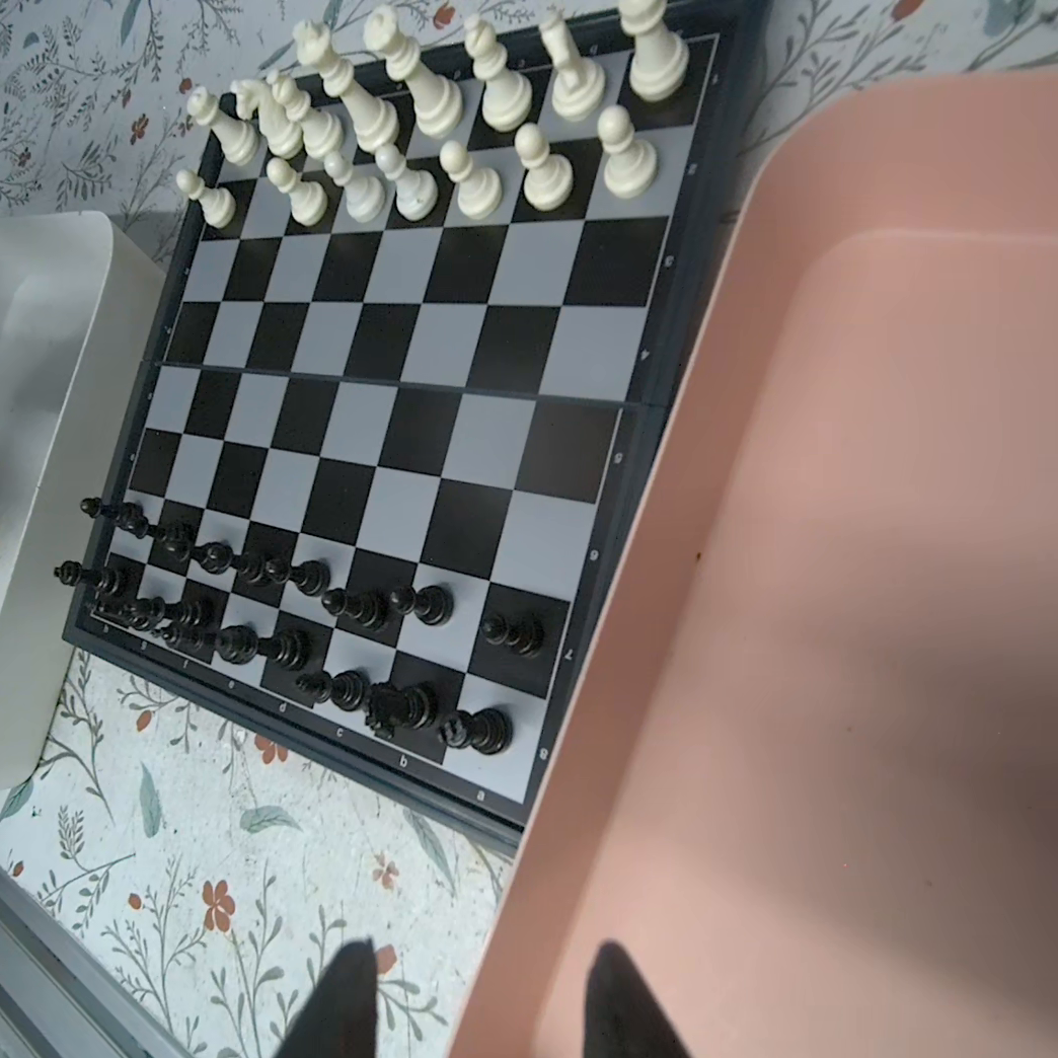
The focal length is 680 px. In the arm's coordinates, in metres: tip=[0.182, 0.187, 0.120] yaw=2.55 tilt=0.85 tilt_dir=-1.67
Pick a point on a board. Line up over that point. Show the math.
Board: at (405, 390)
Spot straight below the gripper: (665, 881)
Error right in the picture ~ -0.072 m
Error up in the picture ~ 0.148 m
Picture right, in the arm's axes = (cos(yaw), sin(yaw)) = (cos(2.55), sin(2.55)) = (-0.830, 0.558)
Picture up, in the arm's axes = (-sin(yaw), cos(yaw)) = (-0.558, -0.830)
Move = error right * picture right + error up * picture up = -0.072 * (-0.830, 0.558) + 0.148 * (-0.558, -0.830) = (-0.023, -0.163) m
Goal = tip + move = (0.182, 0.187) + (-0.023, -0.163) = (0.159, 0.024) m
Distance to move = sqrt((-0.023)**2 + (-0.163)**2) = 0.165 m
Already lined up (within 0.02 m)? 0.165 >= 0.02, so no
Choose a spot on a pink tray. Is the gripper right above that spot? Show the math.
Pink tray: at (1013, 808)
Spot straight below the gripper: (665, 881)
Error right in the picture ~ 0.081 m
Error up in the picture ~ 0.018 m
Picture right, in the arm's axes = (cos(yaw), sin(yaw)) = (cos(2.55), sin(2.55)) = (-0.830, 0.558)
Picture up, in the arm's axes = (-sin(yaw), cos(yaw)) = (-0.558, -0.830)
Move = error right * picture right + error up * picture up = 0.081 * (-0.830, 0.558) + 0.018 * (-0.558, -0.830) = (-0.077, 0.030) m
Goal = tip + move = (0.182, 0.187) + (-0.077, 0.030) = (0.105, 0.217) m
Distance to move = sqrt((-0.077)**2 + 0.030**2) = 0.083 m
Lined up (within 0.02 m)? 0.083 >= 0.02, so no
